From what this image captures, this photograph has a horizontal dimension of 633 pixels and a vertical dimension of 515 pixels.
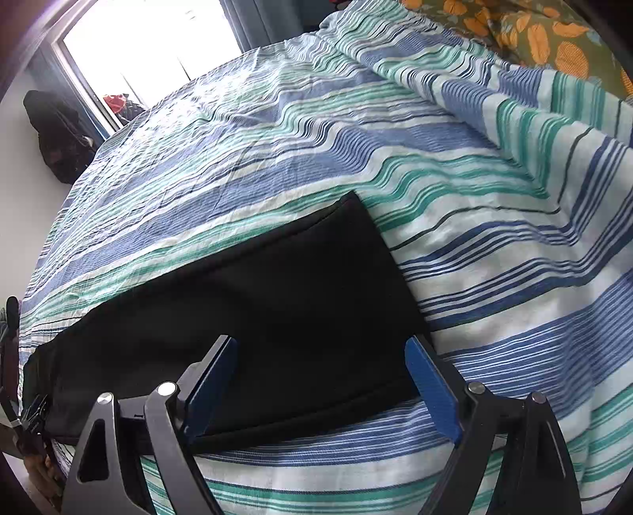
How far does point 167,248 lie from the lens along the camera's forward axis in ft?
0.709

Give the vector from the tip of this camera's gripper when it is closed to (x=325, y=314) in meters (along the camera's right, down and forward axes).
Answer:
(0.002, -0.014, 0.002)

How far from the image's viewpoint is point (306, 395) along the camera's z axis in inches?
4.46

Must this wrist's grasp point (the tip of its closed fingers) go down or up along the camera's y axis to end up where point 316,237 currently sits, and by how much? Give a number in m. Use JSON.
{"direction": "up", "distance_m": 0.059}

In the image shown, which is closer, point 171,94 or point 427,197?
point 427,197

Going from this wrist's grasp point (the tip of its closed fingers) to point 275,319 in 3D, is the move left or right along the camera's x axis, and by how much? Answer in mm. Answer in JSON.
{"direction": "left", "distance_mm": 27}

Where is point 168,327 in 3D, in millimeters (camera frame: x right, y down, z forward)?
(-117, 42, 157)

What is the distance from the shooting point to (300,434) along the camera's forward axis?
105 millimetres

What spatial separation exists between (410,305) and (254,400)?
0.099 m

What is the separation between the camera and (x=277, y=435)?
0.107 m

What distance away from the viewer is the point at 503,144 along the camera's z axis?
0.131m

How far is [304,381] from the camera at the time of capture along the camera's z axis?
11.7 centimetres

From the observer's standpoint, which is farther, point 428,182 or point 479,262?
point 428,182

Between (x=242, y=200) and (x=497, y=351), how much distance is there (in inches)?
8.90

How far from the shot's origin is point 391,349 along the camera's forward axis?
0.372 ft

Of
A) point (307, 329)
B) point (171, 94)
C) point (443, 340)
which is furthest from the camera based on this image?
point (171, 94)

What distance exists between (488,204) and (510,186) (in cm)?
3.3

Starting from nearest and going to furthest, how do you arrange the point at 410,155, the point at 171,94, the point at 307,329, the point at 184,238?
the point at 307,329 → the point at 410,155 → the point at 184,238 → the point at 171,94

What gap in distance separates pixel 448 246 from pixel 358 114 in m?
0.185

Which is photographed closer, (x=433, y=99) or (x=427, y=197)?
(x=427, y=197)

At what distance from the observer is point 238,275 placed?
0.518 feet

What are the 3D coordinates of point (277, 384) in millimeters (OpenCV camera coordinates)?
(-23, 60, 120)

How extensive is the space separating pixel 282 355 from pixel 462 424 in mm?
97

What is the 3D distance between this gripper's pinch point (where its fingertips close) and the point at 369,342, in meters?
0.026

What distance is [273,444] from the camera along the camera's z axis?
0.106 m

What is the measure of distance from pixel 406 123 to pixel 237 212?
0.590ft

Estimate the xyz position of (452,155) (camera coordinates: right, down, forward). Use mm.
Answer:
(102, -90, 152)
